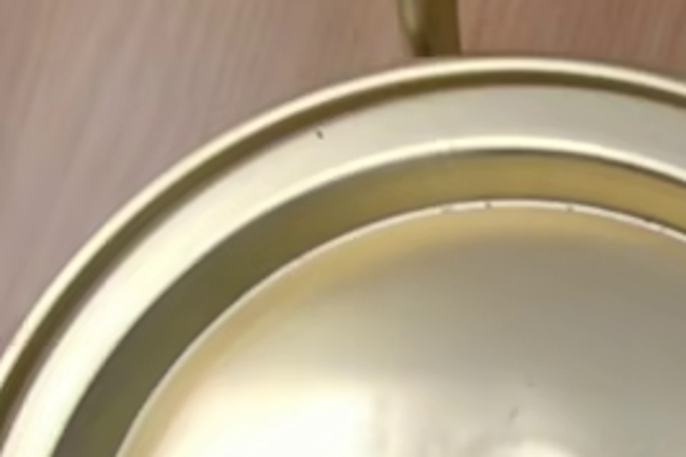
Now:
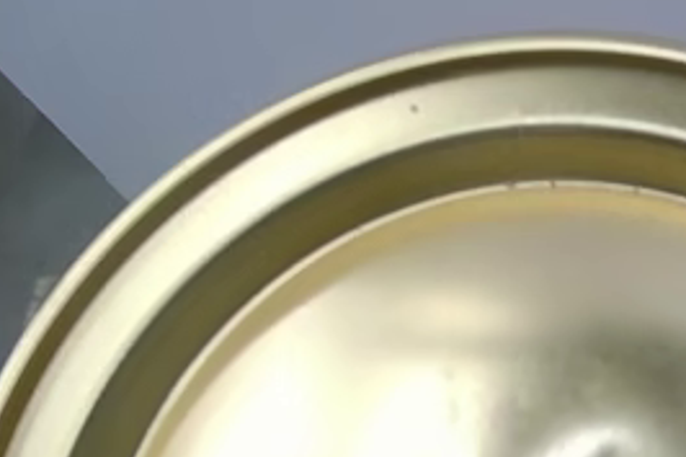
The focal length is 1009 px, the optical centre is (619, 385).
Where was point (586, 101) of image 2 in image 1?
moved
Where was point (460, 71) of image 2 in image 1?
moved
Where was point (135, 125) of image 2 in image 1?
out of view
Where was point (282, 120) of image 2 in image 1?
moved
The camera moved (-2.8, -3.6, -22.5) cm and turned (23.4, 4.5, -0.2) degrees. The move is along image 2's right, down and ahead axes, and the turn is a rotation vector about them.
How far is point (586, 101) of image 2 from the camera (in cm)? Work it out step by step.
In image 1: it moved, so can't triangulate
Estimated depth ≈ 16.0 cm
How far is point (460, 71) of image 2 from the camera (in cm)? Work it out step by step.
In image 1: it moved, so can't triangulate
Estimated depth ≈ 16.2 cm
